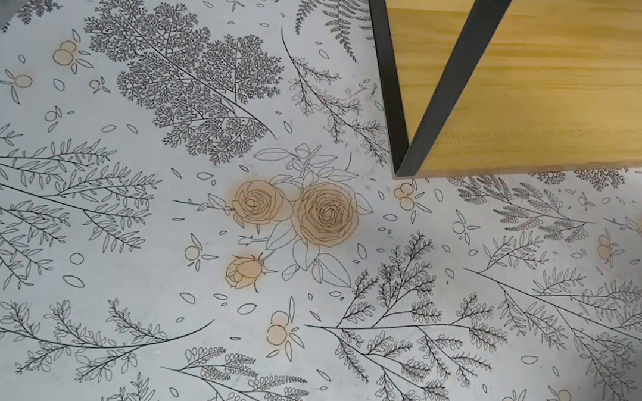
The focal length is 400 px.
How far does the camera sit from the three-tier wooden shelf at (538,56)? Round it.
Estimated at 0.30 metres.
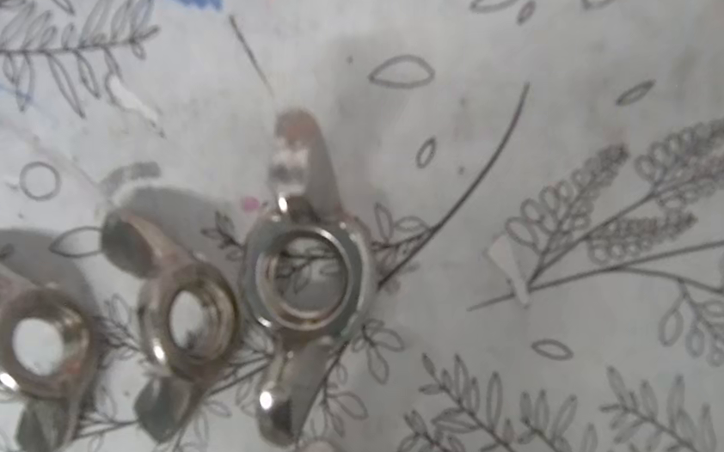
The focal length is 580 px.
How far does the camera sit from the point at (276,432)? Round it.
Estimated at 0.07 metres.
